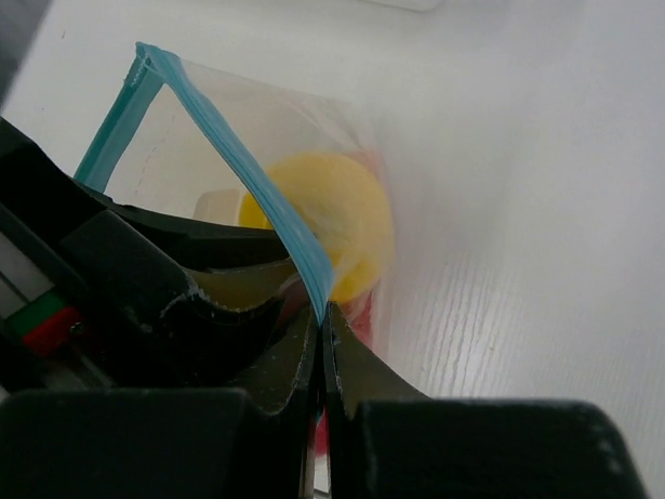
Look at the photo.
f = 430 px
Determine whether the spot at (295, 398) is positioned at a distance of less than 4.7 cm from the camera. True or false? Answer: False.
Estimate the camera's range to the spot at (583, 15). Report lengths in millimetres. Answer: Roughly 307 mm.
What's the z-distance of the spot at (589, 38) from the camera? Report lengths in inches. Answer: About 12.0 in from the camera.
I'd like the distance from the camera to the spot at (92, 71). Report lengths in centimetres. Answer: I'd say 32.8 cm.
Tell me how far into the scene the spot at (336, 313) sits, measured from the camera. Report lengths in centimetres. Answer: It's about 12.9 cm away.
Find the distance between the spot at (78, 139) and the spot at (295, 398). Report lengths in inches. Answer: Roughly 13.3 in in a straight line.
